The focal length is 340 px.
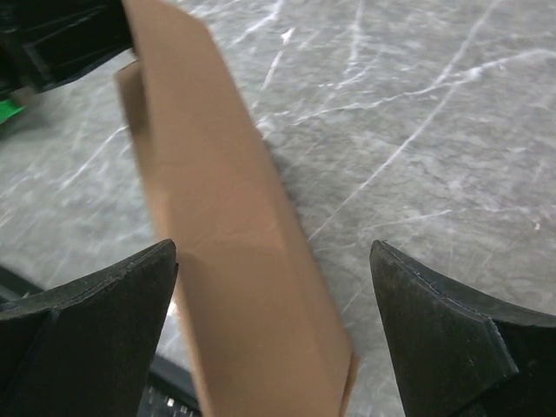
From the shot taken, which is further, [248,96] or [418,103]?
[248,96]

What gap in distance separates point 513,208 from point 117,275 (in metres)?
0.38

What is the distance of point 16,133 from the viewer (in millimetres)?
480

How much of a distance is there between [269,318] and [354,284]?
21.3 centimetres

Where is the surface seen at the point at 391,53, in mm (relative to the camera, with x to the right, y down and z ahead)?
(131, -187, 416)

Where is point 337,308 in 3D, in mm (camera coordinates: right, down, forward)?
(55, 106, 352)

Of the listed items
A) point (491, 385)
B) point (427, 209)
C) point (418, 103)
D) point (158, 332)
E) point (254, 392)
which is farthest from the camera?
point (418, 103)

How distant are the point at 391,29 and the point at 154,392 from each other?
50.4cm

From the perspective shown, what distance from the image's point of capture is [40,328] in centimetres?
6.8

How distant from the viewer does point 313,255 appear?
36.8 centimetres

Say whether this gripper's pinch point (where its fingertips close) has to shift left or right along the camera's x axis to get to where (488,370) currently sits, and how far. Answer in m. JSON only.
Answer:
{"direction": "right", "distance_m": 0.043}

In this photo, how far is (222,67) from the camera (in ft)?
0.74

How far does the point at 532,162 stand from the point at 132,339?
1.341 feet

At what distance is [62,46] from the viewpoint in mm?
186

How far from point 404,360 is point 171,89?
167mm

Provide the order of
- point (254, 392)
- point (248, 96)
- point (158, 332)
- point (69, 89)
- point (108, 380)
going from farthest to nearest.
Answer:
point (69, 89)
point (248, 96)
point (254, 392)
point (158, 332)
point (108, 380)

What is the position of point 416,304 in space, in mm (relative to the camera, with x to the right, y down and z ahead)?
(38, 28, 98)

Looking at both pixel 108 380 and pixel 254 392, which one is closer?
pixel 108 380

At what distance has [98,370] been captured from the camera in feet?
0.29

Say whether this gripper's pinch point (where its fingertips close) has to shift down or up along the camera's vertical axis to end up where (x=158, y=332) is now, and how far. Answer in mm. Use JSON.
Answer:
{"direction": "down", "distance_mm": 29}

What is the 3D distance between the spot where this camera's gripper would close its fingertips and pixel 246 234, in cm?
2.5

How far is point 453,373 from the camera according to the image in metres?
0.08

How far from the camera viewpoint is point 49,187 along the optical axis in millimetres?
448

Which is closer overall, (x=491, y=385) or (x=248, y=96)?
(x=491, y=385)

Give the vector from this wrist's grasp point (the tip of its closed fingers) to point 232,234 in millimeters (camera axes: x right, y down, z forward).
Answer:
(-20, -5, 19)

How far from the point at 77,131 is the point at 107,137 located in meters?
0.05

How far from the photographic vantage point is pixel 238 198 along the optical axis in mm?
176
